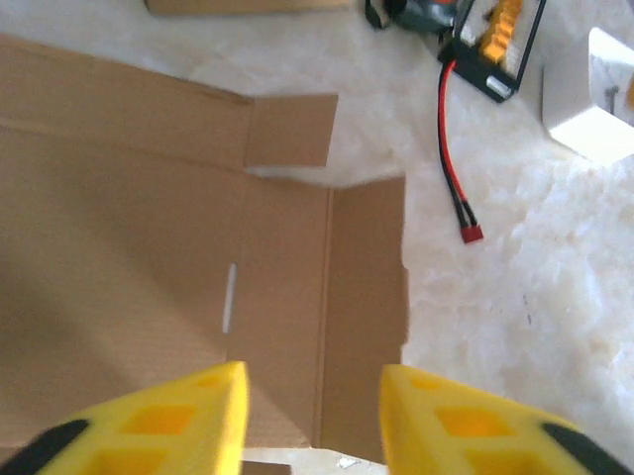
To bring the tool in line with the box at (586, 116), nudge it right.
The remaining forward travel before the fingers are even with the box at (586, 116) is 247 mm.
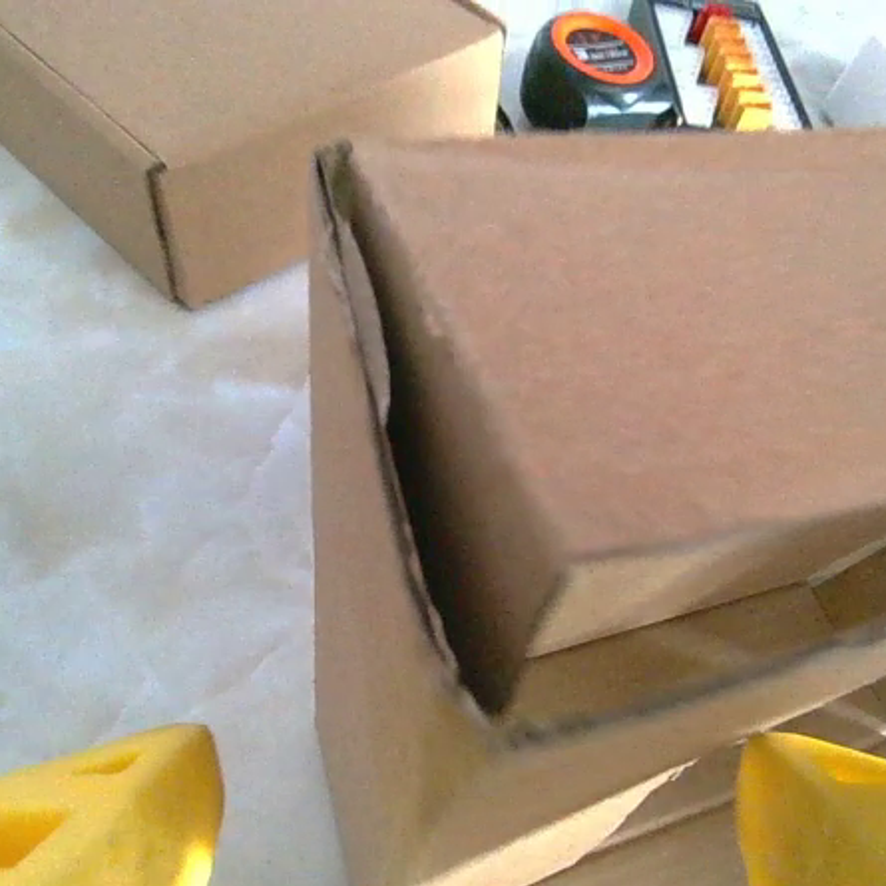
To bring the tool in line with the box at (174, 118), nudge it left.
The remaining forward travel before the fingers are even with the tape measure at (594, 74) is 279 mm.
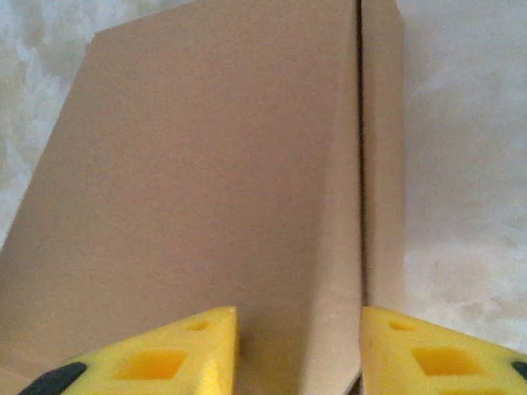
To bring the tool in line with the box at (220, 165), nudge it left.
The remaining forward travel before the fingers are even with the box is 42 mm.
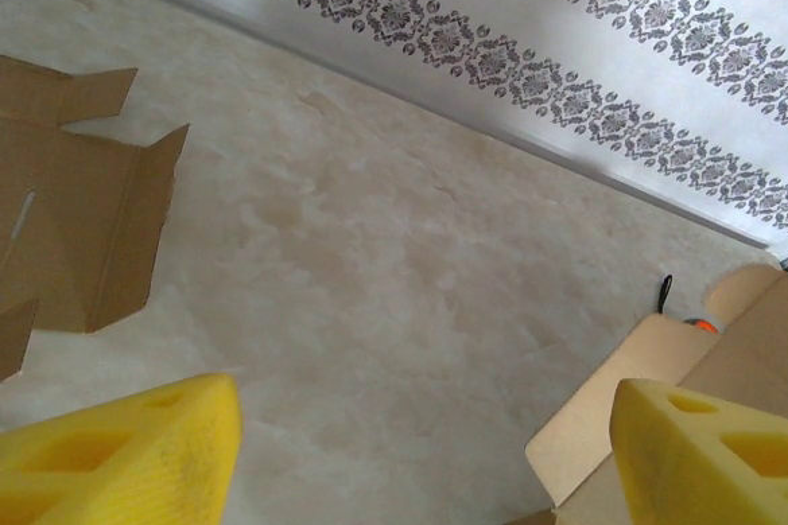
To bring the tool in line with the box at (85, 199), nudge it left.
The remaining forward travel before the fingers are even with the box at (85, 199) is 250 mm.
